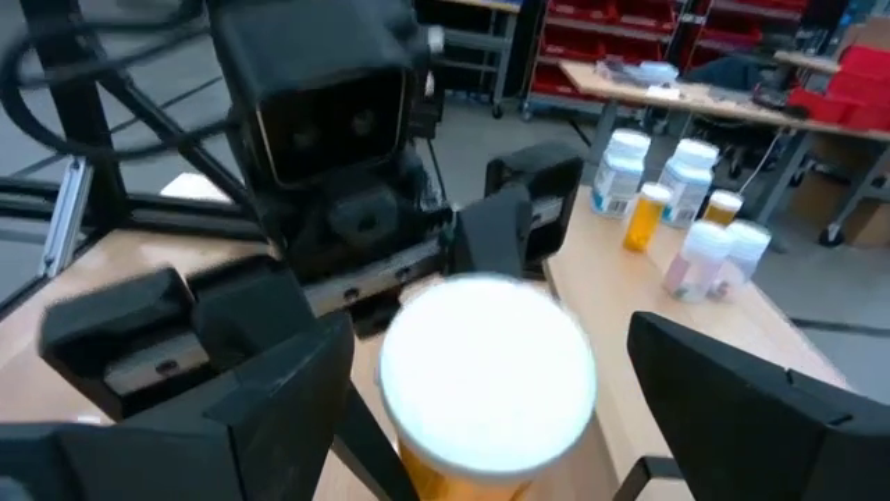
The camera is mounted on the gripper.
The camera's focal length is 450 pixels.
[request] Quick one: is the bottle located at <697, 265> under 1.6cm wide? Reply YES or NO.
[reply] NO.
